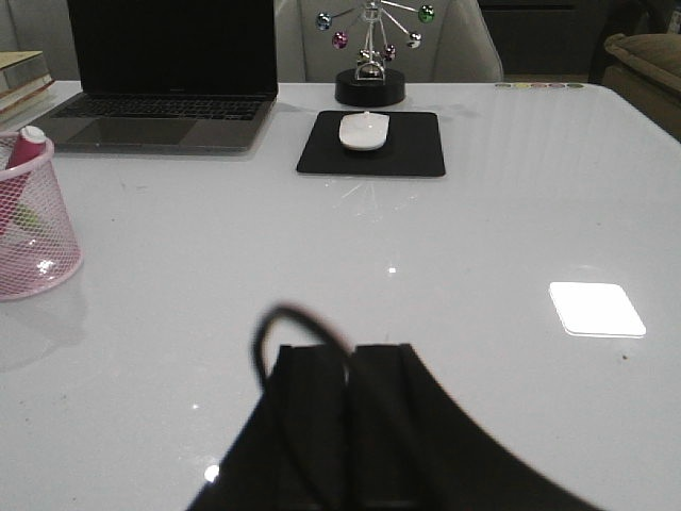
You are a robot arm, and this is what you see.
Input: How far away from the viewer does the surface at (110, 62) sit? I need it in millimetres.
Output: 790 mm
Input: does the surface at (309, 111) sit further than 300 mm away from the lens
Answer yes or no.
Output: yes
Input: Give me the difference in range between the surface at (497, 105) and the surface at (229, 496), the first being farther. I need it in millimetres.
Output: 689 mm
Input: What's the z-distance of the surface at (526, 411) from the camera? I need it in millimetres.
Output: 301 mm
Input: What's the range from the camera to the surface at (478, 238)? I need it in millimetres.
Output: 458 mm
